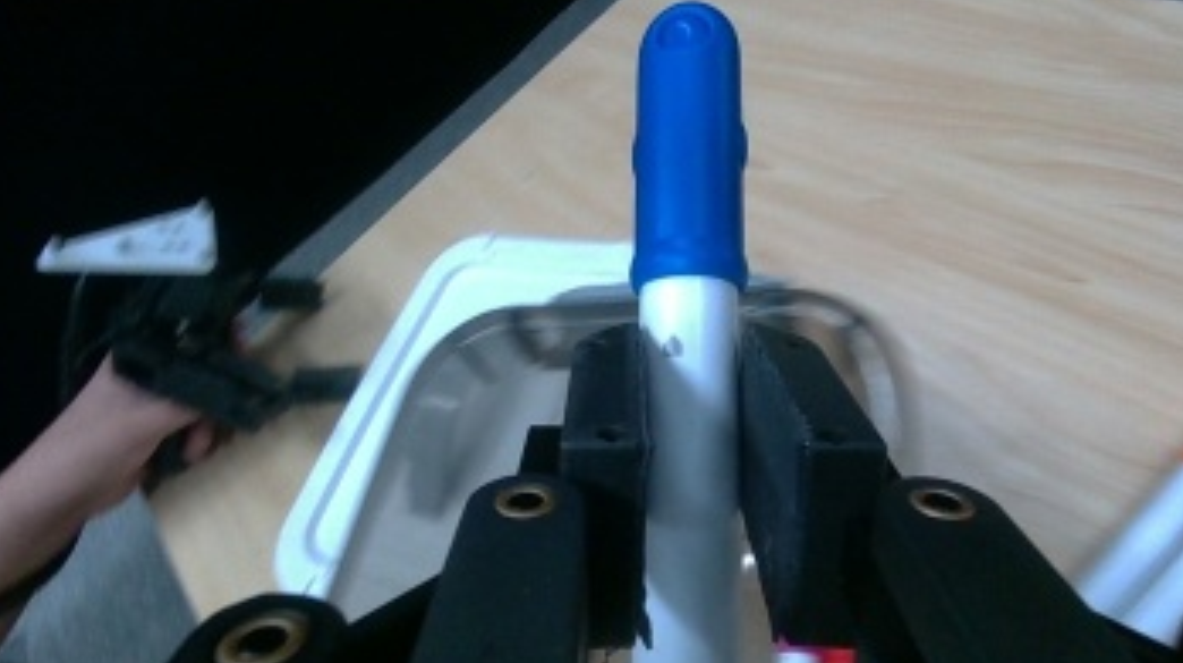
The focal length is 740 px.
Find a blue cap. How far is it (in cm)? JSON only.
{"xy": [691, 144], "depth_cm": 11.0}
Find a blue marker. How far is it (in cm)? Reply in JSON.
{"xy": [691, 273], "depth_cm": 10.3}
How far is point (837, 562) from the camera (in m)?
0.076
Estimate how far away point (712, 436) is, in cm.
9.6
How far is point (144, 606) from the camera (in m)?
1.284
